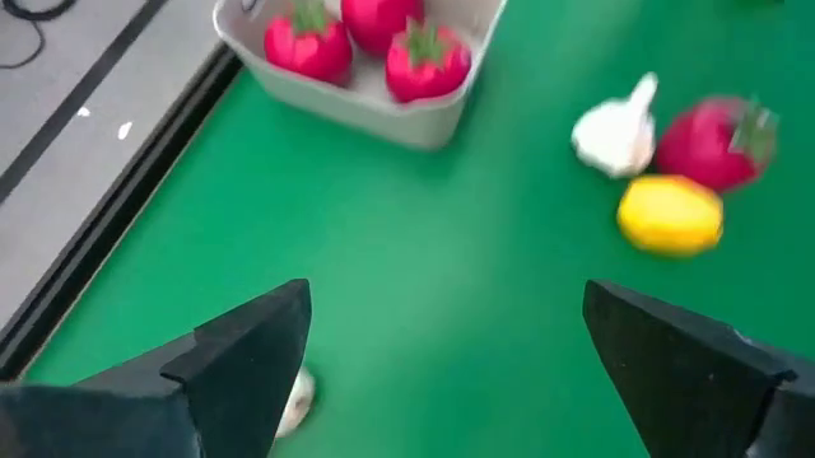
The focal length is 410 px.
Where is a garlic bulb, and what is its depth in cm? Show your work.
Location: (613, 134)
Edges: (607, 100), (648, 165)
Size in pixels = √((648 - 607)² + (165 - 100)²) = 77 px
Physical size ≈ 5.9 cm
Depth = focal length · physical size / size in pixels = 410 · 5.9 / 77 = 31.4 cm
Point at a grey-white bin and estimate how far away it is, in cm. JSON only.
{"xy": [417, 122], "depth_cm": 30.5}
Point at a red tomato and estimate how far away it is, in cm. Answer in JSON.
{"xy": [372, 27], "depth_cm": 32.5}
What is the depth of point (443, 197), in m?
0.338
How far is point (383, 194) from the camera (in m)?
0.342
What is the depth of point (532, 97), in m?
0.361
